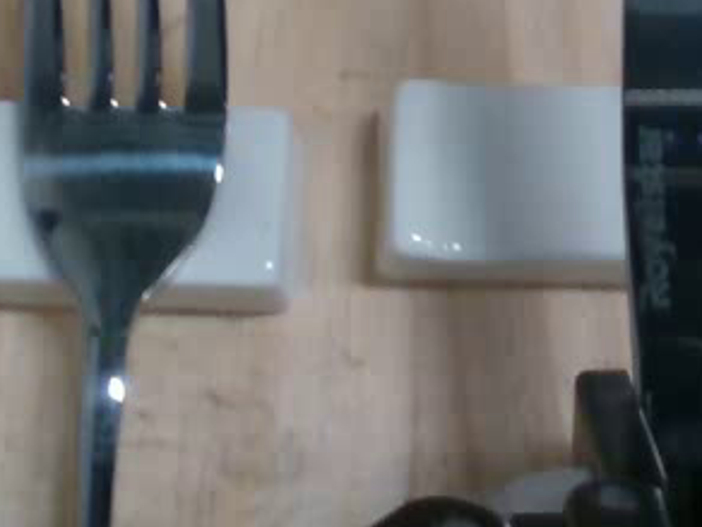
distance camera point (679,169)
Answer: 16.4 cm
Point (494,400) is how far from point (227,32)?
Answer: 7.6 cm
What distance separates point (121,511) from the camera?
Answer: 24.1 cm
What's the range from the camera to point (227,32)?
Answer: 24.2 cm
I want to know how far point (244,229) is from the camera.
Answer: 23.5 cm
Camera distance of point (68,181)?
Answer: 23.4 cm
Does point (494,400) fall at a range of less than 10 cm from the camera? True or false?
Answer: False
